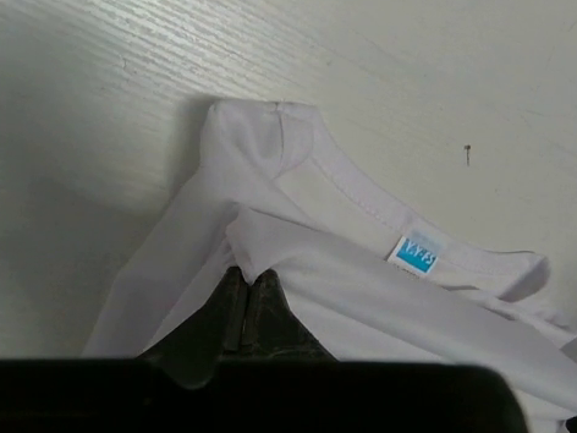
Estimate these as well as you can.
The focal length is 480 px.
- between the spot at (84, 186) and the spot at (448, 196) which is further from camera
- the spot at (448, 196)
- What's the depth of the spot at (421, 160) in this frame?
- 21.8 cm
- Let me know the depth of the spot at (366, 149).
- 20.4 cm
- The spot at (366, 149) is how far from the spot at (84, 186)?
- 11.2 cm
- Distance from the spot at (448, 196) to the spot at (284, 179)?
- 8.8 cm
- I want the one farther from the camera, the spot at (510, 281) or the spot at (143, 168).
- the spot at (510, 281)
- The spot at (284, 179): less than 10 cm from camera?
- no
